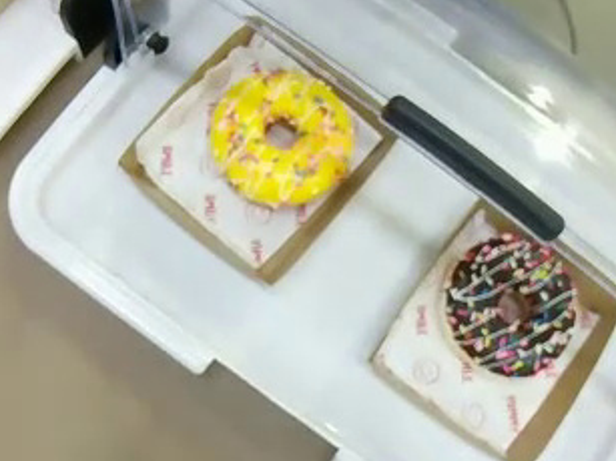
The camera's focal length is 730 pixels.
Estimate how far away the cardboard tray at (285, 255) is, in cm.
49.0
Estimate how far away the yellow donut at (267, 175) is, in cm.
47.8
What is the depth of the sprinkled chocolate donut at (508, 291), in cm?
48.3
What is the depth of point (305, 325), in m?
0.48
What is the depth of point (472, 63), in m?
0.32
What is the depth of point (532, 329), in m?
0.46
